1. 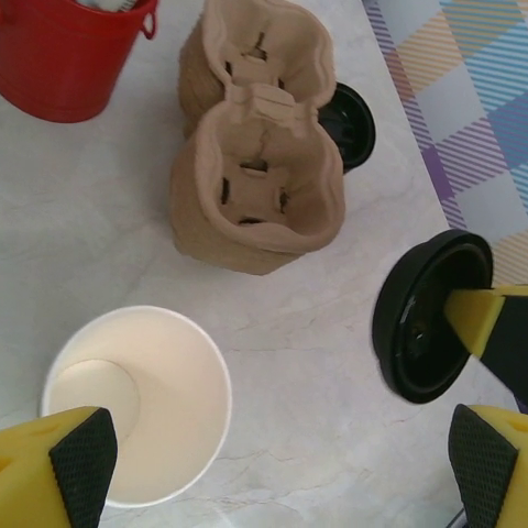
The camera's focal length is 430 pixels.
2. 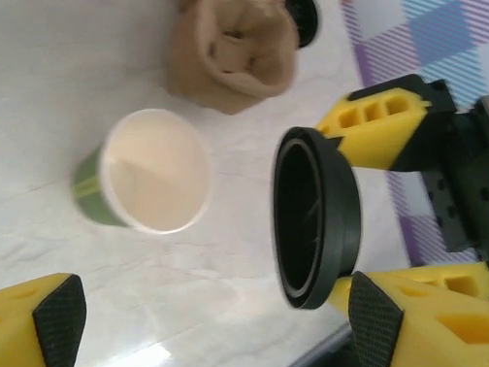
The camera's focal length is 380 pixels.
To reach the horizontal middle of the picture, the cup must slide right.
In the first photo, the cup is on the left.
